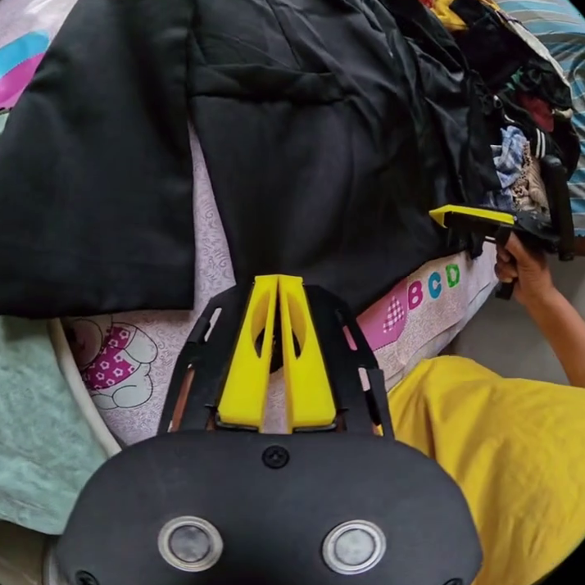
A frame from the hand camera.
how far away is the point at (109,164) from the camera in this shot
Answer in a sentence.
It's about 11.7 centimeters away.
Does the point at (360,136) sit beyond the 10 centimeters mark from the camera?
Yep
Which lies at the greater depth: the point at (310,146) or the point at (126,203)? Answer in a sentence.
I think the point at (310,146).
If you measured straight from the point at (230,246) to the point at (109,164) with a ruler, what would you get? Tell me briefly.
11.5 centimeters
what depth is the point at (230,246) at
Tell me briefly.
Around 17.0 centimeters.
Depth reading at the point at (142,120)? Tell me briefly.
About 11.9 centimeters from the camera.
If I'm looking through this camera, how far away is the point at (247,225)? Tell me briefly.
Close to 17.4 centimeters.
